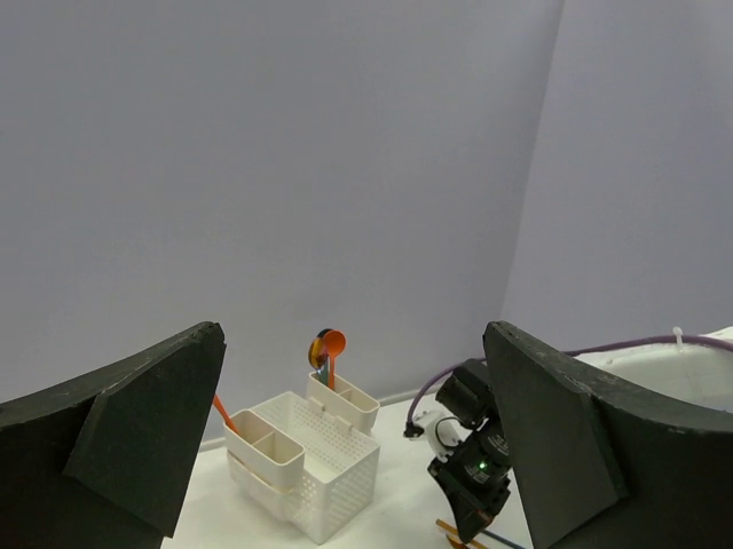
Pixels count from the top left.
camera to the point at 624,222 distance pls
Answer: 0.833 meters.
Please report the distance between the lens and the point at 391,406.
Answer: 0.936 meters.
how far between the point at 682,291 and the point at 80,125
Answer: 0.940 meters.
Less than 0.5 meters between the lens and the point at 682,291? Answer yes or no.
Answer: No.
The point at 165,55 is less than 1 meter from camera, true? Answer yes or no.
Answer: Yes.
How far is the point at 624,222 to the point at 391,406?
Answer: 0.580 meters.
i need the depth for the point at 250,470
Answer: 0.590 meters.
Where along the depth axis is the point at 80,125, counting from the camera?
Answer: 0.538 meters.
